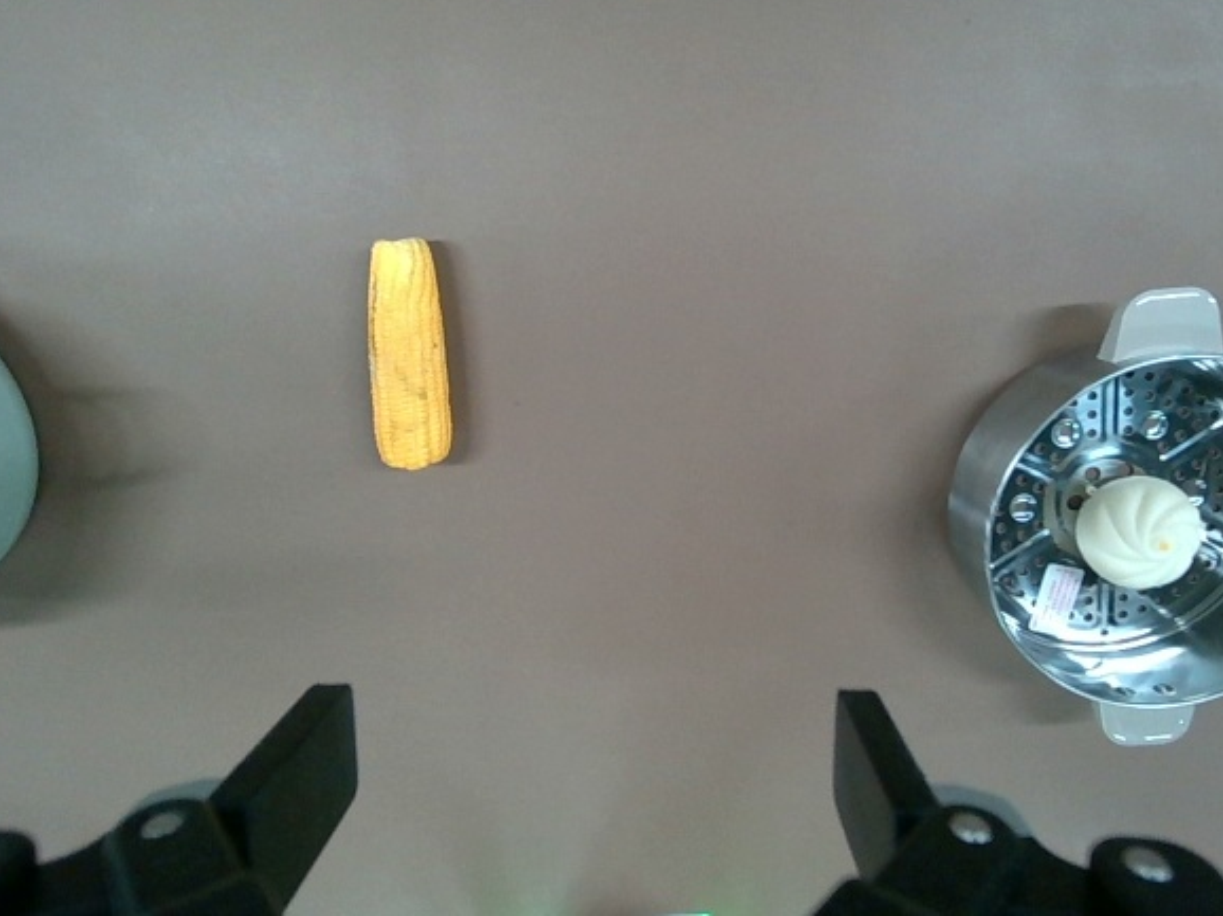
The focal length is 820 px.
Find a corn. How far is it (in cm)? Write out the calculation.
Pixel: (409, 381)
Opposite edges: (396, 240), (417, 467)
Span in pixels = sqrt((417 - 396)^2 + (467 - 240)^2) = 228 px
Physical span: about 15.3 cm
Distance = focal length * physical span / span in pixels = 820 * 15.3 / 228 = 55.0 cm
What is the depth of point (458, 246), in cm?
56.5
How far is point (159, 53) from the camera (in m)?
0.541
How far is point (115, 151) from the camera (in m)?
0.556
